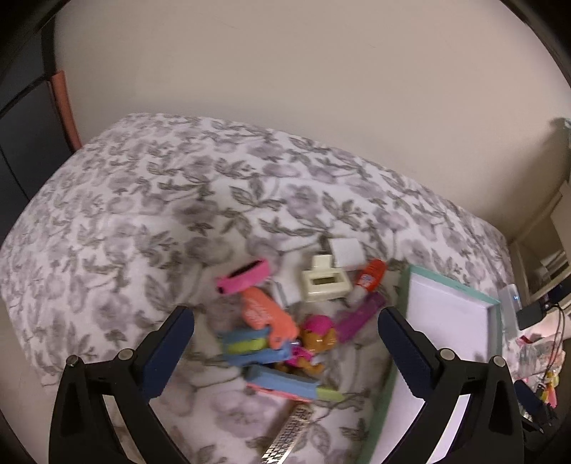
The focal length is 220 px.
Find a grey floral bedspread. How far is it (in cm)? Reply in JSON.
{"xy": [143, 214], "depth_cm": 29.9}
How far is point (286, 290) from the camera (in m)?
0.26
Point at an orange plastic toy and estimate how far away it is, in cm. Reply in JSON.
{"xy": [266, 316], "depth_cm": 19.8}
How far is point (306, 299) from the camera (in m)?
0.25
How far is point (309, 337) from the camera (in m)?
0.20
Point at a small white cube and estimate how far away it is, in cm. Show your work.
Pixel: (344, 252)
Endpoints: (344, 238), (353, 270)
Size in the image = √((353 − 344)² + (270 − 238)²) = 33 px
True size ≈ 4.3 cm
Depth = focal length × true size ÷ size in the image = 220 × 4.3 ÷ 33 = 28.7 cm
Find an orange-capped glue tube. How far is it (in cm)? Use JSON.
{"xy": [369, 275], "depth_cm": 26.0}
